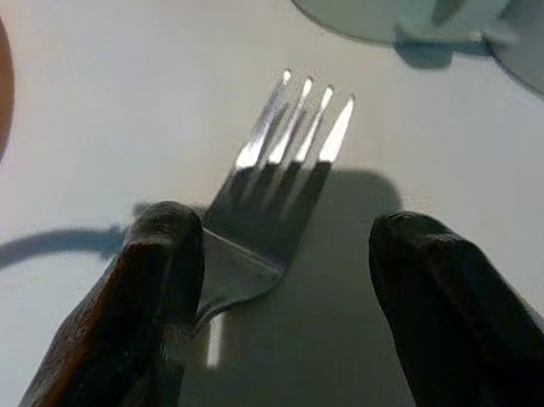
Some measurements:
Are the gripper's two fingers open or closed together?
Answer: The gripper's fingers are open, with a gap between them.
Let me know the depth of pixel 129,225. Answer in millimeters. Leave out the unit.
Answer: 121
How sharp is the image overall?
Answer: The image is somewhat soft and grainy, with little fine detail.
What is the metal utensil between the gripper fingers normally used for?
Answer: Eating food
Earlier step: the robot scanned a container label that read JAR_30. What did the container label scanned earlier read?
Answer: The scanned label read JAR_30.
